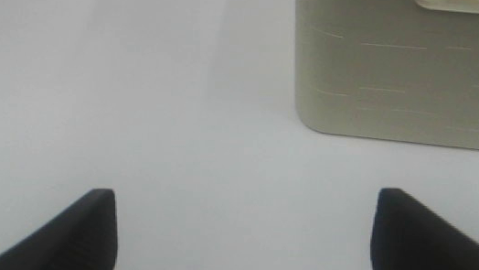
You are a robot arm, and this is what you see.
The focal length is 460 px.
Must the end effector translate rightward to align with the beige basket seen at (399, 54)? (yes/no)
yes

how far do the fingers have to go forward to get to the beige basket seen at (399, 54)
0.211 m

